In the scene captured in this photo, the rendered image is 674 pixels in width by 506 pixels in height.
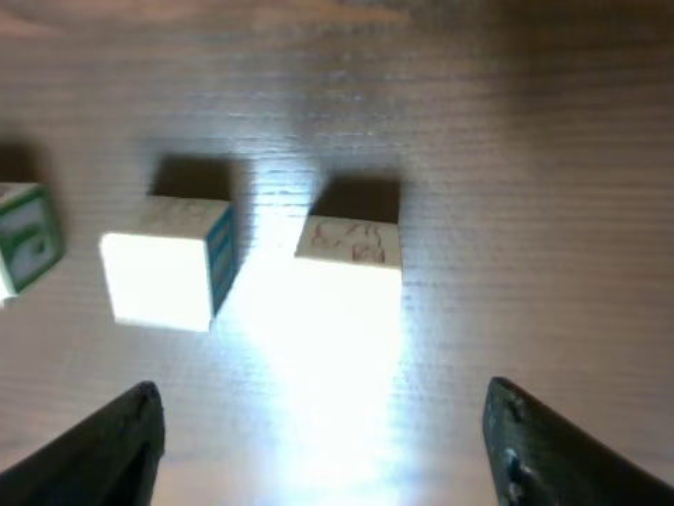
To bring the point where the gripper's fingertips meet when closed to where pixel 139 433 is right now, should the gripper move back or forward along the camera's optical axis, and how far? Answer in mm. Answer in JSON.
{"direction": "back", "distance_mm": 18}

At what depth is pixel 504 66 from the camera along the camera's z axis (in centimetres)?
12.3

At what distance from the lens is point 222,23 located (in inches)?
4.80

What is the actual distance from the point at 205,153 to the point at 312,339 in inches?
3.00

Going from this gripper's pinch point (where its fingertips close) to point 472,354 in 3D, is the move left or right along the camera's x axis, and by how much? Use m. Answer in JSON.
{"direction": "right", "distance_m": 0.053}

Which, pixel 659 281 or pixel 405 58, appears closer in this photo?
pixel 405 58

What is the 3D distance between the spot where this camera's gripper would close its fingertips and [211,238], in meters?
0.059

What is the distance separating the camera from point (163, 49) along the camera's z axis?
12.6 cm

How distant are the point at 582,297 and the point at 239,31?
0.134 m

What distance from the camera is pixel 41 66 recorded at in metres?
0.130

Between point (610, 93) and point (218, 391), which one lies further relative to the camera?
point (218, 391)

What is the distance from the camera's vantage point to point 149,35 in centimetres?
12.5

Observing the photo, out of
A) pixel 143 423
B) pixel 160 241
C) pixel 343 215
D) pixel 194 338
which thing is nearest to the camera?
pixel 143 423

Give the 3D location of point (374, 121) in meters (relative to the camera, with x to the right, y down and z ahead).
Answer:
(0.011, -0.038, 0.131)

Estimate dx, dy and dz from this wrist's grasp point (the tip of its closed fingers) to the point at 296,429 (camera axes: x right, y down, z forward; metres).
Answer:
(-0.012, 0.039, 0.096)

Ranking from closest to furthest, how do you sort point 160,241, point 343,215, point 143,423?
1. point 143,423
2. point 160,241
3. point 343,215

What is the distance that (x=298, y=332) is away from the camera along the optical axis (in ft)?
0.550

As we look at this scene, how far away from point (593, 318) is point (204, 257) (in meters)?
0.128

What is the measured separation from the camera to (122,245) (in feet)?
0.401

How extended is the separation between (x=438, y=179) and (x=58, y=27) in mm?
118

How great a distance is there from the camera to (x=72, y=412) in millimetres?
198

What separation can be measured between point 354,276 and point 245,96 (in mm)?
61

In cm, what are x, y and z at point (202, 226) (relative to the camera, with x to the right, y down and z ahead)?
(-3.9, -0.7, 12.9)

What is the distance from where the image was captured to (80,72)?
0.427ft

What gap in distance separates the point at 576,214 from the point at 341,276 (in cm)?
7.6

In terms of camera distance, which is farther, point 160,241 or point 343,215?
point 343,215

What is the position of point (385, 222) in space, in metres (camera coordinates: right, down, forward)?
(0.015, -0.010, 0.145)
